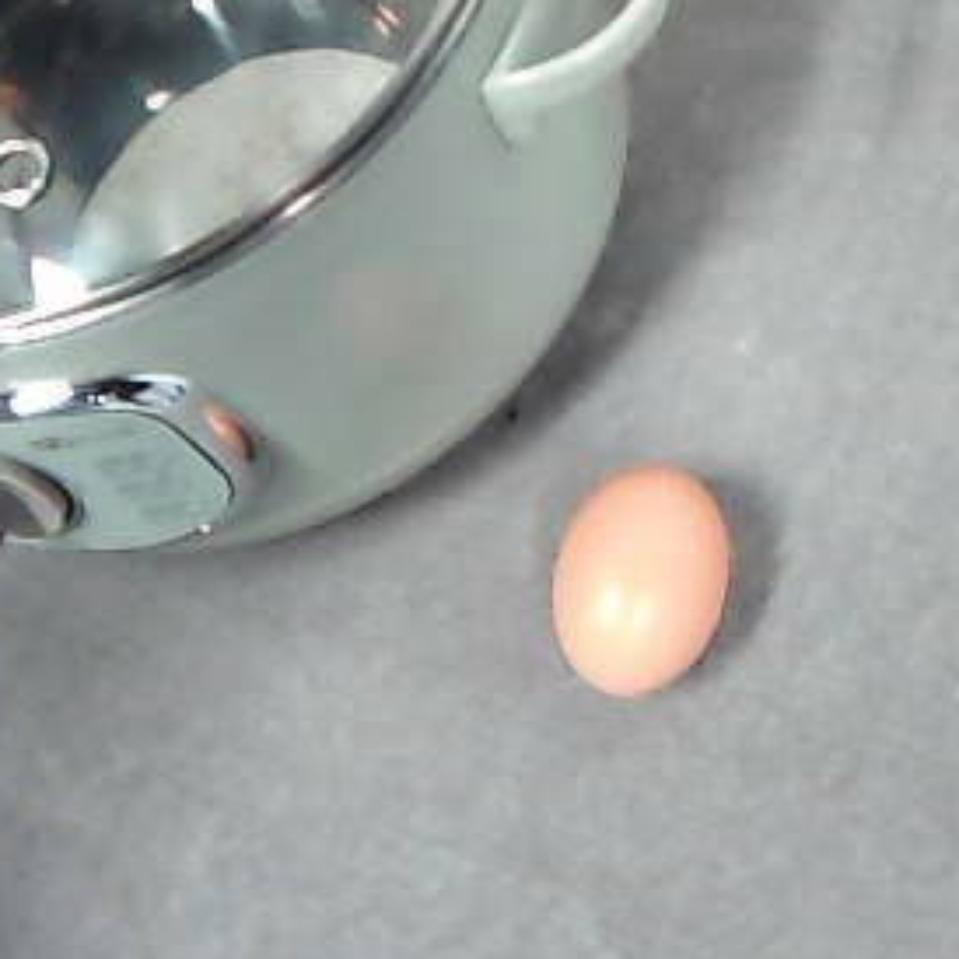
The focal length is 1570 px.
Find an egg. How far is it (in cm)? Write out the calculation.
Position in the image: (642, 575)
Endpoints: (642, 470), (642, 691)
Size in the image = 691 − 470 = 221 px
Actual size ≈ 5.5 cm
Distance = focal length × actual size ÷ size in the image = 1570 × 5.5 ÷ 221 = 39.1 cm
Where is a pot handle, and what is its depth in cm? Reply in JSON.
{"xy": [516, 92], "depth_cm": 35.8}
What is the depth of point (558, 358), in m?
0.458
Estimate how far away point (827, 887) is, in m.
0.369
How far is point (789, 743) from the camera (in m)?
0.388
